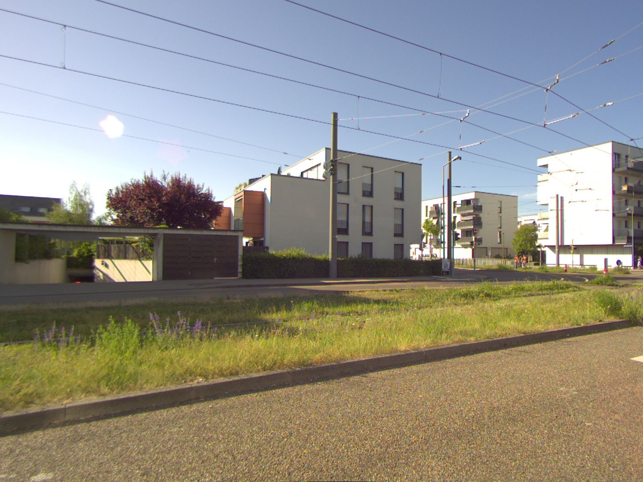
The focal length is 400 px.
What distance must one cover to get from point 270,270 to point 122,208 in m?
15.0

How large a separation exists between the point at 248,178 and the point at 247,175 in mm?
286

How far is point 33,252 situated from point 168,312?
20.7 m

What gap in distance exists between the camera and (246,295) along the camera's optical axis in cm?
1313

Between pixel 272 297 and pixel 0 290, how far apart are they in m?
10.0

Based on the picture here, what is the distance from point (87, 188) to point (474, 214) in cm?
6284

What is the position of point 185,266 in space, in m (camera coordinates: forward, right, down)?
(21.08, -7.07, 1.28)

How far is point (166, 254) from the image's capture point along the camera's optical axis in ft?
67.8

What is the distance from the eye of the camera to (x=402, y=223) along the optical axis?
32.7 metres

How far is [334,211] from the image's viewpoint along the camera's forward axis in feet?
96.9

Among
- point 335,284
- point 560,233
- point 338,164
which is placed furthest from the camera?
point 560,233

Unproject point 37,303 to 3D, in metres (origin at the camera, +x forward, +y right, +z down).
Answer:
(10.42, -7.20, 1.53)

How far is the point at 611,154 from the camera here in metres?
52.0

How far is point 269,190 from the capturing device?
27.0 meters

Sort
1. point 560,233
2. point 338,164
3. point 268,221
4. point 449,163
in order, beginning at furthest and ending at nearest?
point 560,233
point 449,163
point 338,164
point 268,221

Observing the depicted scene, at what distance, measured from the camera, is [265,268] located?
22.8 m

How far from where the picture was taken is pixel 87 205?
52.0 m

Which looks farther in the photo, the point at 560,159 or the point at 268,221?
the point at 560,159

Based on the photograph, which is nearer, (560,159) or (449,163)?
(449,163)

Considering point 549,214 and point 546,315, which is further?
point 549,214

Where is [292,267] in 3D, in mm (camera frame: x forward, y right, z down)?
(23474, -1674, 1490)

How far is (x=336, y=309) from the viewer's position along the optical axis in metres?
10.1

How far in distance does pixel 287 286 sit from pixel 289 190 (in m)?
12.4
